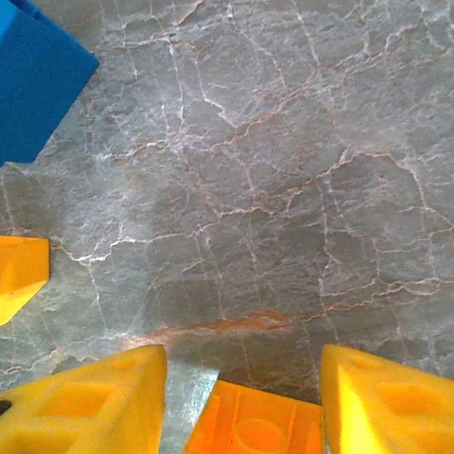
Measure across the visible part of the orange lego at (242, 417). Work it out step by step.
Physical size ≈ 3.0 cm
Edge pixels: (200, 417), (321, 417)
Apparent size = 321 - 200 = 121 px
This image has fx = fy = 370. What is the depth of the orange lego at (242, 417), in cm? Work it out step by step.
Distance = focal length × physical size / apparent size = 370 × 3.0 / 121 = 9.2 cm
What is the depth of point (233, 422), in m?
0.089
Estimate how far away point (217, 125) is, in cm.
10.3
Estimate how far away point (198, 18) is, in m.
0.101
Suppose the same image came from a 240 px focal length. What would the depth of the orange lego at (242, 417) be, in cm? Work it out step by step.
Distance = focal length × physical size / apparent size = 240 × 3.0 / 121 = 6.0 cm
